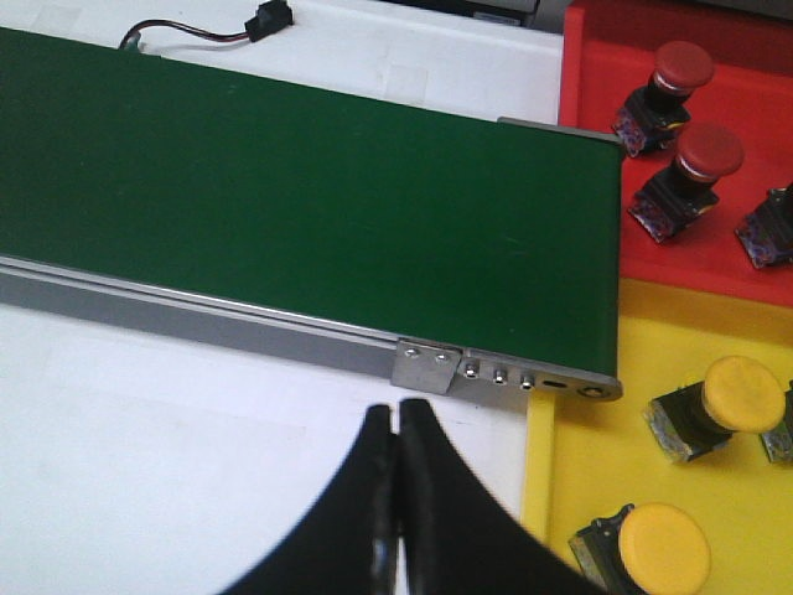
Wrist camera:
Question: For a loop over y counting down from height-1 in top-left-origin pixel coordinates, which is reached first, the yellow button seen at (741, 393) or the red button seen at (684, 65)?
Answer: The yellow button.

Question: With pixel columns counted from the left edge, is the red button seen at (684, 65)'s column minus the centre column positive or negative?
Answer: Positive.

